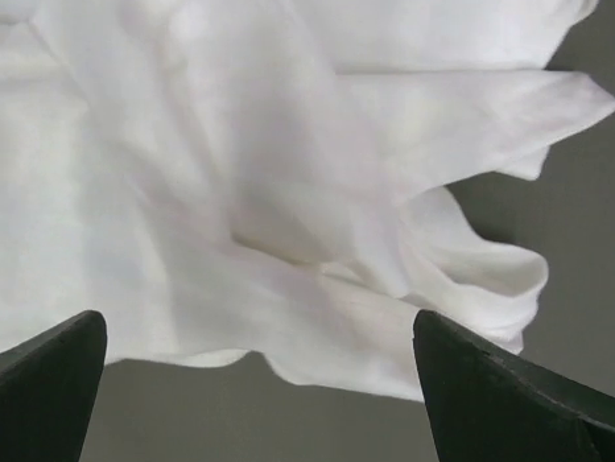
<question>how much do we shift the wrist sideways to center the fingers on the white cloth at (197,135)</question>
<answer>2.2cm left</answer>
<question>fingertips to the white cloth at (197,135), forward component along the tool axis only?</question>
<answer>6.7cm</answer>
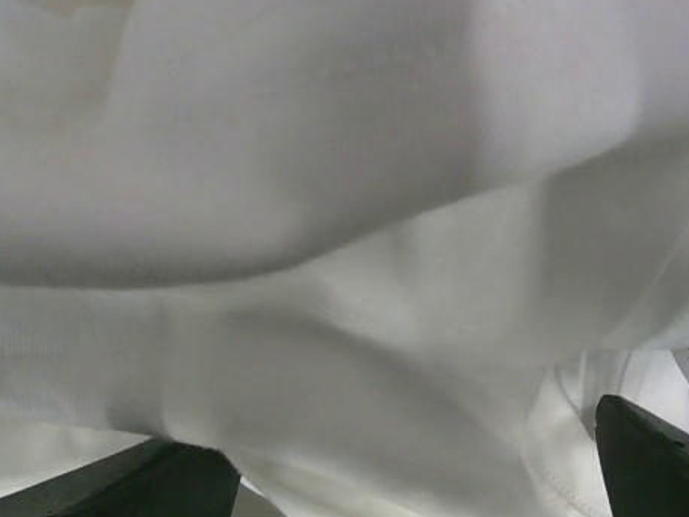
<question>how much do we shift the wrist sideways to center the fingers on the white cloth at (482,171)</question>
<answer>1.4cm right</answer>
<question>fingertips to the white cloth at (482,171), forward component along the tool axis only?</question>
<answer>2.2cm</answer>
